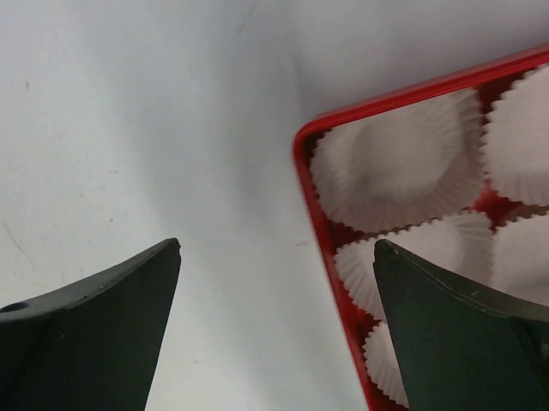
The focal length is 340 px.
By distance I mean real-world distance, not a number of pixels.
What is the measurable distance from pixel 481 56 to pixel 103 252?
0.278 metres

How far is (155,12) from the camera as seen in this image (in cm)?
19.4

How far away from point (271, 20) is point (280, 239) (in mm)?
131

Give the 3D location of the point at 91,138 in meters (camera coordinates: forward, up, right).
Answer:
(0.228, 0.048, -0.128)

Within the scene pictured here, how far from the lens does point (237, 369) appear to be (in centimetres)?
26.9

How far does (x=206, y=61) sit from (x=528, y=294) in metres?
0.237

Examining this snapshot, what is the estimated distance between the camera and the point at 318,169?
0.192m

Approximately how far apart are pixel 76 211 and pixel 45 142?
0.053 m

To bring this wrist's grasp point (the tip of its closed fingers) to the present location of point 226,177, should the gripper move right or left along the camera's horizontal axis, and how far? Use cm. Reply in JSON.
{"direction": "left", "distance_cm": 3.2}

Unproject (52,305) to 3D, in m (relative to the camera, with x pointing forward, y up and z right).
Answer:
(0.076, -0.022, -0.052)

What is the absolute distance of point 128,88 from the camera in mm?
212

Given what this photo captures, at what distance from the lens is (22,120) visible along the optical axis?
234mm

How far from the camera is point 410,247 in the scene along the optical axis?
0.654ft

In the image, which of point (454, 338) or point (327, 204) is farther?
point (327, 204)

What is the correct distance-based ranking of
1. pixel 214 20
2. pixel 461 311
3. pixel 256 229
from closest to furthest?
1. pixel 461 311
2. pixel 214 20
3. pixel 256 229

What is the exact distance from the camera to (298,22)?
0.594ft

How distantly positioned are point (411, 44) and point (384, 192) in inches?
3.15

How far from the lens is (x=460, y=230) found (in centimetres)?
19.2

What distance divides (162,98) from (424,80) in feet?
0.504

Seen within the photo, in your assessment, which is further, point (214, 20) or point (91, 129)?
point (91, 129)

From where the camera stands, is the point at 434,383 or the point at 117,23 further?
the point at 117,23

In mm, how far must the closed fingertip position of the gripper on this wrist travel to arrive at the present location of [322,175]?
63

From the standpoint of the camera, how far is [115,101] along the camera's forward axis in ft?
0.709

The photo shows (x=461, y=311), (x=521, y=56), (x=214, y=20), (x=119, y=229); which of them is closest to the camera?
(x=461, y=311)

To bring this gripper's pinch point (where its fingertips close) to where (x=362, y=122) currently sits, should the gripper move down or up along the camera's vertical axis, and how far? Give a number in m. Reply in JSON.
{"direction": "up", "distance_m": 0.064}

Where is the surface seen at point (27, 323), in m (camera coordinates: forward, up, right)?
(0.060, -0.021, -0.046)

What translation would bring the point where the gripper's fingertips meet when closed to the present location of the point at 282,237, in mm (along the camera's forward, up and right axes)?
(74, -3, 4)
